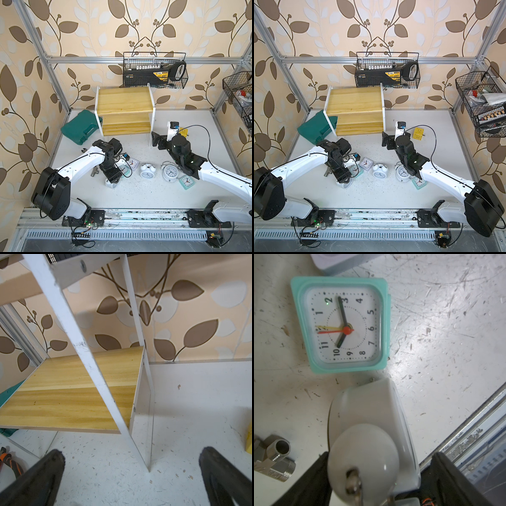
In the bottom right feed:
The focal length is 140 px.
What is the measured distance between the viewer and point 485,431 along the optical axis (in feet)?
0.66

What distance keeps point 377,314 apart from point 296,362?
0.282ft

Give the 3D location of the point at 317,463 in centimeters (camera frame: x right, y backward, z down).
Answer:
(-3.6, -8.1, 4.5)

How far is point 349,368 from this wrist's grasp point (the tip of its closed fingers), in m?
0.07

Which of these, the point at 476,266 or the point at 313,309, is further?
the point at 476,266

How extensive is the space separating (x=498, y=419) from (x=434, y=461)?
0.557ft

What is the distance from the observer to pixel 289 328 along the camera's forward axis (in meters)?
0.12

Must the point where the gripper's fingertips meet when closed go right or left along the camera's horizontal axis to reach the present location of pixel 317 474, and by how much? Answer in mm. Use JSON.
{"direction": "left", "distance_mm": 35}

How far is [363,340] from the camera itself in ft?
0.35

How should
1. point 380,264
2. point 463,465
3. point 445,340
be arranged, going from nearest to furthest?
1. point 380,264
2. point 445,340
3. point 463,465

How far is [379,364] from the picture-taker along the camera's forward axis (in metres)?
0.11

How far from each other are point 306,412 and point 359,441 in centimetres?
11.3

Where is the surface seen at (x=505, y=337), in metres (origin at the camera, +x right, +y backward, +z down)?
(0.137, -0.150, -0.044)

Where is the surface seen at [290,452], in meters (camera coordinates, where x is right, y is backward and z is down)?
(-0.099, -0.157, 0.075)

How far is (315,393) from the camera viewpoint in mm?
145

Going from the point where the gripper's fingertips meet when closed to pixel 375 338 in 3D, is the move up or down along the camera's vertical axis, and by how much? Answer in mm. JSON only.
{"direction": "up", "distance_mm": 80}

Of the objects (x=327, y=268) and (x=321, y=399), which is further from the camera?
(x=321, y=399)

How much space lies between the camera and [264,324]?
0.377 feet

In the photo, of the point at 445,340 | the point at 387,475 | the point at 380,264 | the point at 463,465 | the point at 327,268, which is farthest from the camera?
the point at 463,465

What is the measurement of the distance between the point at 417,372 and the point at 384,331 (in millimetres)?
66

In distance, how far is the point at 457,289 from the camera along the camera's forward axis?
0.12 meters

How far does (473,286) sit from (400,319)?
0.233ft

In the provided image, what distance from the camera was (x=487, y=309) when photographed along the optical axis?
135 millimetres

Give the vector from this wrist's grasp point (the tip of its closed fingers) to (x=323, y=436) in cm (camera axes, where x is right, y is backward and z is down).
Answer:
(-6.9, -7.3, 1.3)

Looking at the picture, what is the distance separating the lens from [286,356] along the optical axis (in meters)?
0.13

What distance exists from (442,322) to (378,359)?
0.07m

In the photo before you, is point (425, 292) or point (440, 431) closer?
point (425, 292)
